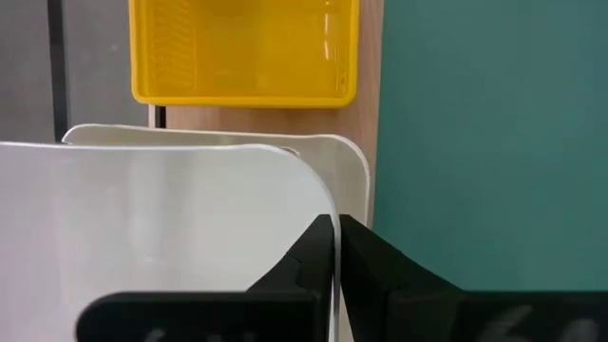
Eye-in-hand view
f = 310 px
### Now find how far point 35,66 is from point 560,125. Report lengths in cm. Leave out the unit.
149.9

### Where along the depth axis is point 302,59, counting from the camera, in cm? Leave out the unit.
27.3

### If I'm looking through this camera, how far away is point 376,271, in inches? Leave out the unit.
2.6

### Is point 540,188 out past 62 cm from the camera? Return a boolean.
False

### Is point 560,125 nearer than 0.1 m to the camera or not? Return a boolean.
False

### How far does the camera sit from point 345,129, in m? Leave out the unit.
0.272

